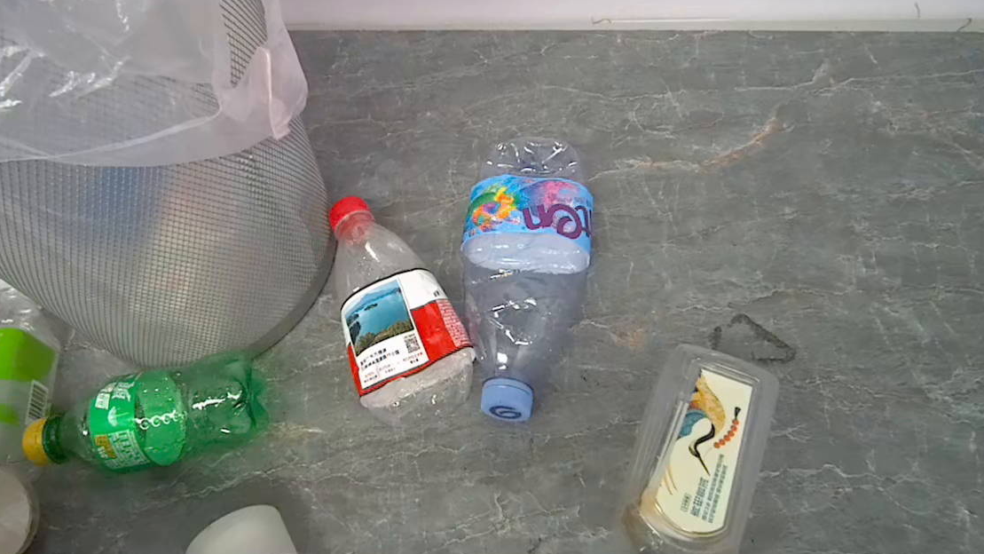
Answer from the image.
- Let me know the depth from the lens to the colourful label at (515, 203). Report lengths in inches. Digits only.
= 16.3
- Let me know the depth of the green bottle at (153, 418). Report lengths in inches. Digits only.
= 14.9
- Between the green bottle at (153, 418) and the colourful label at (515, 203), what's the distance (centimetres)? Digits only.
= 27.2
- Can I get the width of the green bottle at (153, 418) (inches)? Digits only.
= 2.2
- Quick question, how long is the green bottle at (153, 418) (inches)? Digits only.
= 6.4
